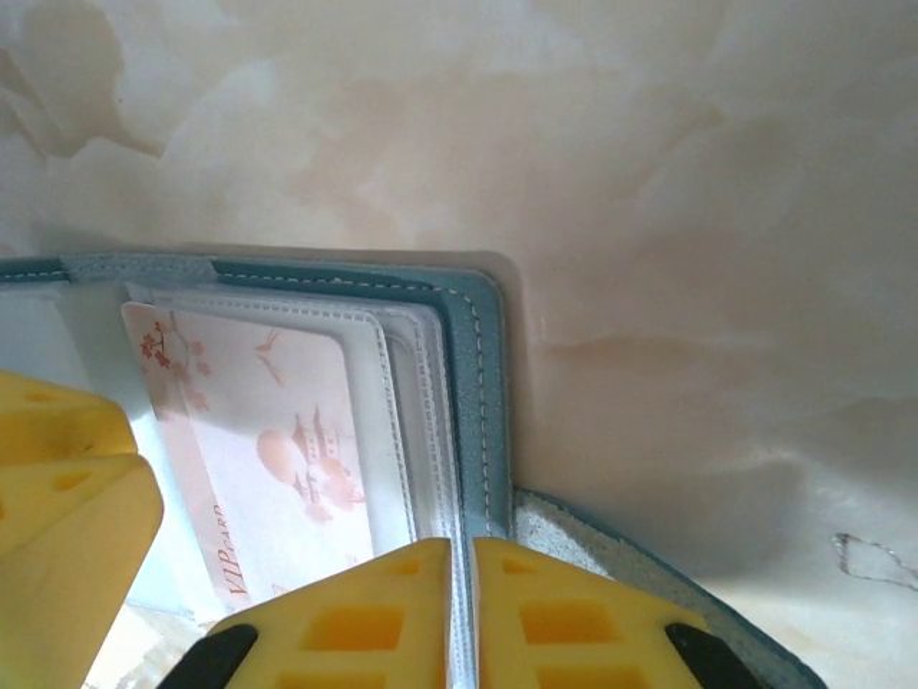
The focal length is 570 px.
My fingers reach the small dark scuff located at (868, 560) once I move 59 mm right, 9 mm up and 9 mm back.
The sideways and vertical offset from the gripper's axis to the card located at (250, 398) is 41 mm left and 17 mm up.
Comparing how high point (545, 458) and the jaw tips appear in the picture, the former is higher.
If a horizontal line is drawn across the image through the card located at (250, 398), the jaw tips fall below it.
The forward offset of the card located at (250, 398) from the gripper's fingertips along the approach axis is 25 mm.
